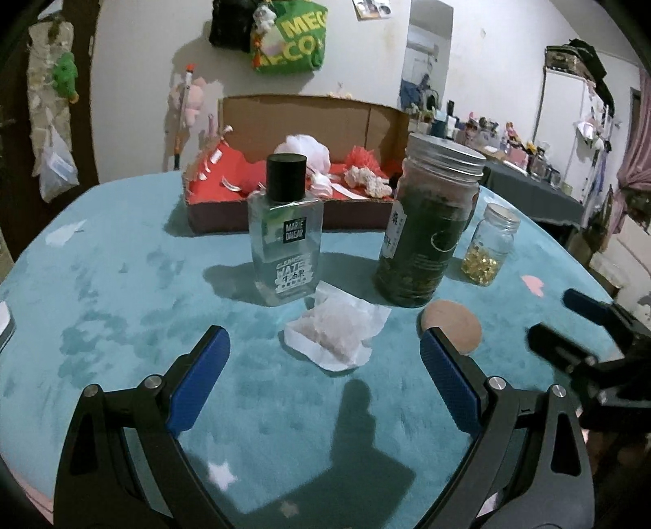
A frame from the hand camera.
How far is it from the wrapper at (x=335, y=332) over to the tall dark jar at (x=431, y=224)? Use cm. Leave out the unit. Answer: 9.3
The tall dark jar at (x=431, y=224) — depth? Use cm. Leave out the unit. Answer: 15.3
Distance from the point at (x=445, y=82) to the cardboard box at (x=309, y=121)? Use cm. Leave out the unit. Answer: 125.2
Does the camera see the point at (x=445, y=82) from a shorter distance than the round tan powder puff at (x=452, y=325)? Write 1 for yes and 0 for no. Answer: 0
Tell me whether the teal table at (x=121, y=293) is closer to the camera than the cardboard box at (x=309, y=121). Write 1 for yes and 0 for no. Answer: 1
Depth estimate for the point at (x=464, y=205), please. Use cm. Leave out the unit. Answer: 14.4
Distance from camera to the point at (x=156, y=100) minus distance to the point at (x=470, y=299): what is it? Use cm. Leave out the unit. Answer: 66.0
